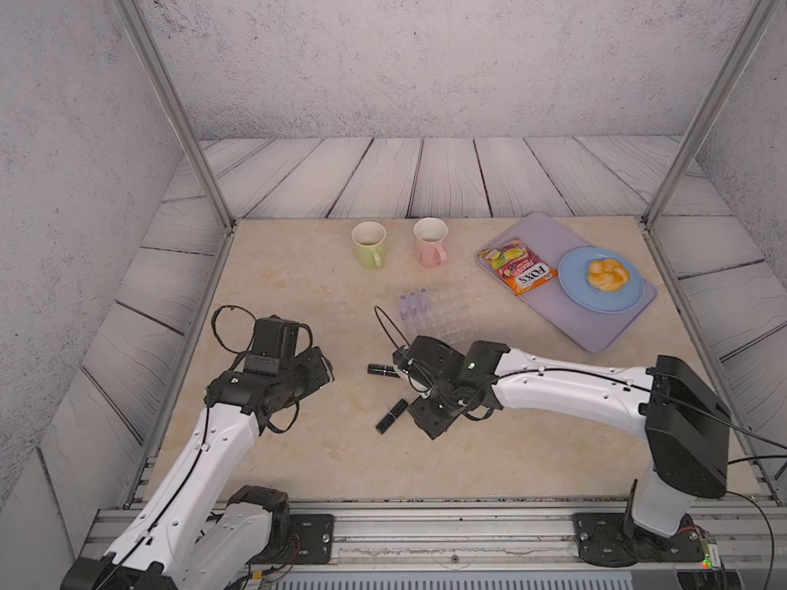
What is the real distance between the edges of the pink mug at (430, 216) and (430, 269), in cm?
12.8
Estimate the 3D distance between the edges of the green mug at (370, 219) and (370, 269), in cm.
12.5
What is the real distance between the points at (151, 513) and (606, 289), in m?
0.961
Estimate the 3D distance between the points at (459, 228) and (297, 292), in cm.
46.2
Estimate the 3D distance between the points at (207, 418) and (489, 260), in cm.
74.5
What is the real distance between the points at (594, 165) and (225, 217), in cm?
99.7
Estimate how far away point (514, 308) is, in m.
1.046
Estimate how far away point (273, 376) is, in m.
0.620
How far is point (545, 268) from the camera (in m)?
1.085
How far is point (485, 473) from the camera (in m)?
0.821
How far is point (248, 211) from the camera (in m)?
1.260
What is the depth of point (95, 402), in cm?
76.3
